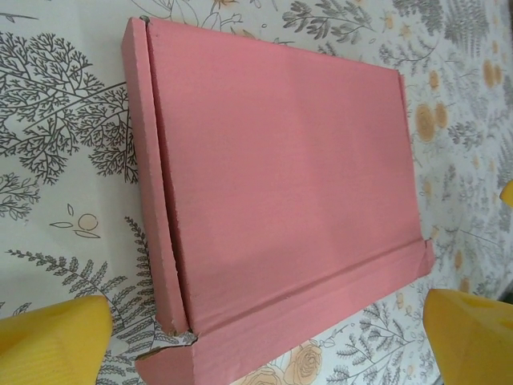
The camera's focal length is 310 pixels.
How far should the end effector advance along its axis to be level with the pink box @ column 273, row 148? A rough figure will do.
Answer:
8 centimetres along the approach axis.
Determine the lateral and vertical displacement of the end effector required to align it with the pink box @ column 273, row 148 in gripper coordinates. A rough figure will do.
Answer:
It's 1 centimetre right and 2 centimetres up in the gripper's frame.
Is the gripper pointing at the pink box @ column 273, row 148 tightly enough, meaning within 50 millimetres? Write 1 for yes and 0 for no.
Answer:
1
